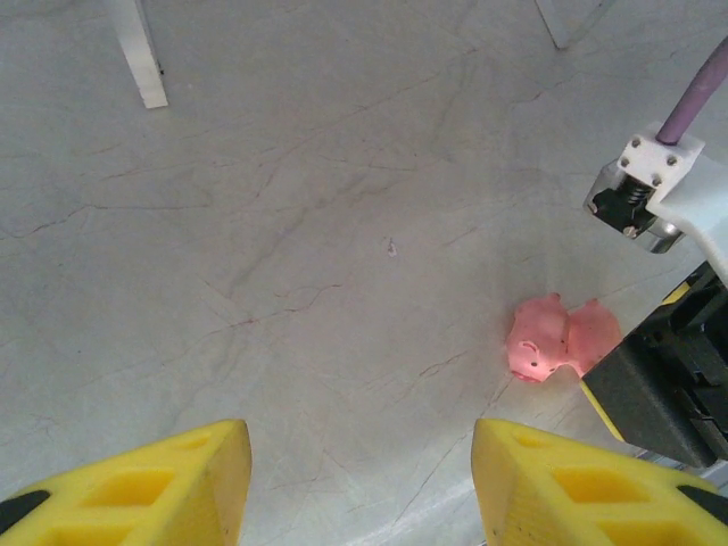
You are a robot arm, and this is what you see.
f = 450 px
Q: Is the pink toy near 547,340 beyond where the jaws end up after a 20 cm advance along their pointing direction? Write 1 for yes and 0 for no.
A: 0
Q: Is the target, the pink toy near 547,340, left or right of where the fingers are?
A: right
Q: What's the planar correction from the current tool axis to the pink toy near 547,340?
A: 10.2 cm right, then 6.4 cm down
